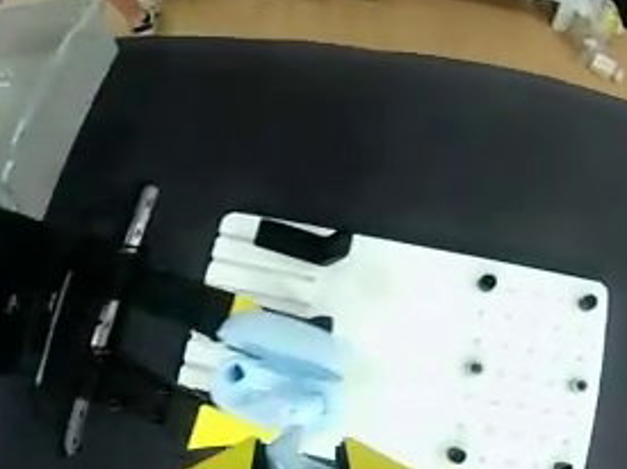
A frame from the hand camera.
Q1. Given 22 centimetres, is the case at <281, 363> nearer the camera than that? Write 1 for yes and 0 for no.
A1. 1

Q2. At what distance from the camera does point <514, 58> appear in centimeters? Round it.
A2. 128 centimetres.

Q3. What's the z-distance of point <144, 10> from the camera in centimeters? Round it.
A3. 143 centimetres.

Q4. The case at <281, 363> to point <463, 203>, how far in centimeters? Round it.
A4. 23 centimetres.

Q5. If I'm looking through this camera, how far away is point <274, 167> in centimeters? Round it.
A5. 38 centimetres.

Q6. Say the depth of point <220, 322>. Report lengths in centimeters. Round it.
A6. 18 centimetres.

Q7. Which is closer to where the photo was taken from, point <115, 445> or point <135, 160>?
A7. Point <115, 445>.

